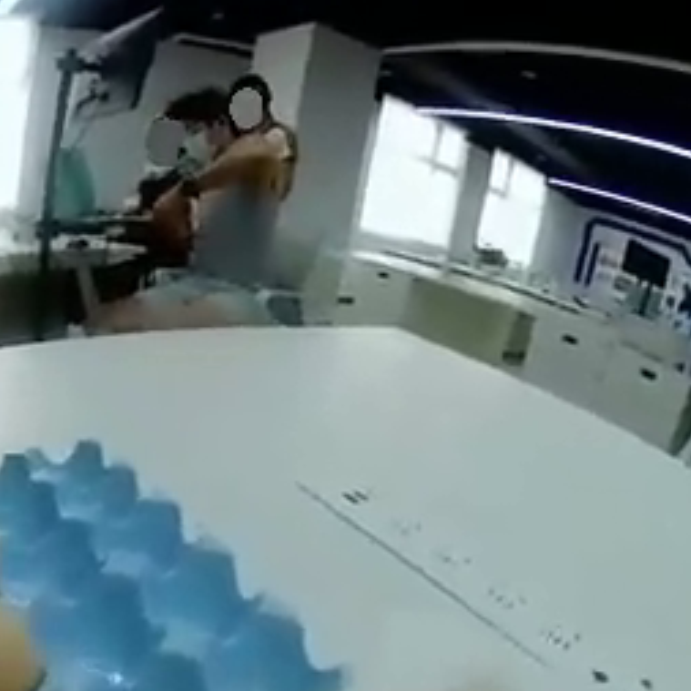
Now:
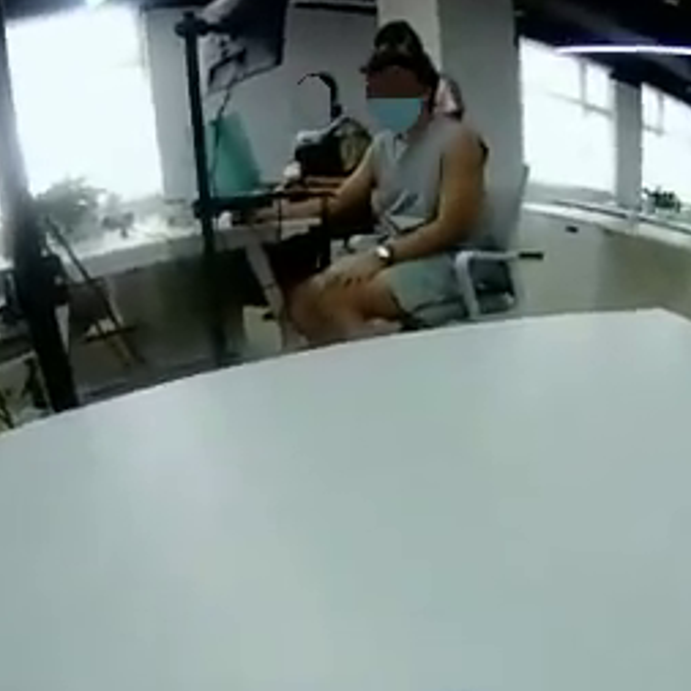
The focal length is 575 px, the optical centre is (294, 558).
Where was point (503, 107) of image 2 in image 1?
[351, 159]
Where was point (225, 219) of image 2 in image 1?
[61, 241]
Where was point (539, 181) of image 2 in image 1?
[373, 231]
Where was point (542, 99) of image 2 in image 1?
[391, 155]
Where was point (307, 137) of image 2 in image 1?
[152, 172]
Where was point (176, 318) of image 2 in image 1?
[6, 327]
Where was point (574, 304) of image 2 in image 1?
hidden
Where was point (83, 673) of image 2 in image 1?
out of view
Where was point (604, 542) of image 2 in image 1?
[227, 428]
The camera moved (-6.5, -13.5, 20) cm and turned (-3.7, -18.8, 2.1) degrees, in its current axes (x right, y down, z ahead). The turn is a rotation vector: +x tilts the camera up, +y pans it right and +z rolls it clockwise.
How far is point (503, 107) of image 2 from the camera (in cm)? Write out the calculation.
Same point in image 1: (351, 159)
Lens distortion: too large to triangulate
Depth by eye: about 299.4 cm
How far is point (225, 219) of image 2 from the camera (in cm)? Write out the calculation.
Same point in image 1: (61, 241)
Lens distortion: too large to triangulate
Depth by eye: about 164.8 cm
